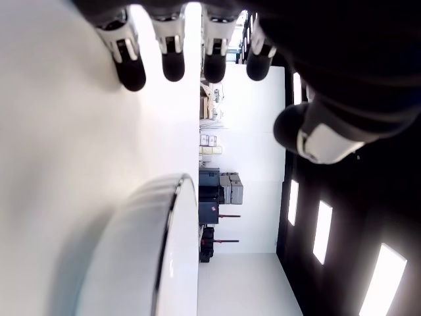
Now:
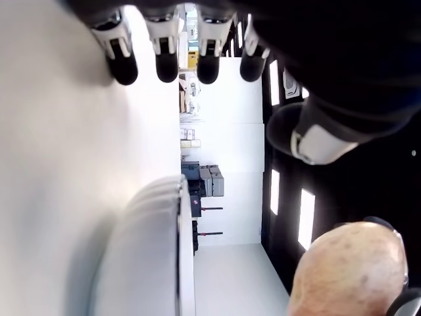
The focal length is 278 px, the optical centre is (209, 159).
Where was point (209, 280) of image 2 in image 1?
[222, 287]
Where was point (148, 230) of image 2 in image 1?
[141, 222]
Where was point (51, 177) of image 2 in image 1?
[48, 162]
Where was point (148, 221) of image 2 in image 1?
[142, 213]
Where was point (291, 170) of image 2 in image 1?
[311, 182]
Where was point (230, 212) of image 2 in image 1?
[248, 220]
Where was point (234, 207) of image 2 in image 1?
[252, 215]
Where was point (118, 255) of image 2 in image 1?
[108, 245]
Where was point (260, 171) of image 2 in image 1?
[279, 181]
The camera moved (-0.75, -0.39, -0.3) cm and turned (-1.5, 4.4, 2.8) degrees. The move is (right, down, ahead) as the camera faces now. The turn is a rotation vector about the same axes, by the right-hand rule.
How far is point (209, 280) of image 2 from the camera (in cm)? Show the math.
Same point in image 1: (222, 287)
Lens distortion: too large to triangulate
Depth by eye ≈ 334.4 cm
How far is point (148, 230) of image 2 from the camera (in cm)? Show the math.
Same point in image 1: (141, 222)
Lens distortion: small
Without the rotation = (141, 222) rotated by (1.5, -4.4, -2.8) degrees = (121, 219)
Parallax in x = 121 - 148 = -27 px
Pixels from centre = 121 - 209 = -88 px
Depth = (focal length · move right - pixels from centre · move ahead) / parallax = (278 · (-0.75) - (-88) · (-0.3)) / (-27) = (-208.5 - 26.4) / (-27) = -234.9 / (-27) = 8.7 cm
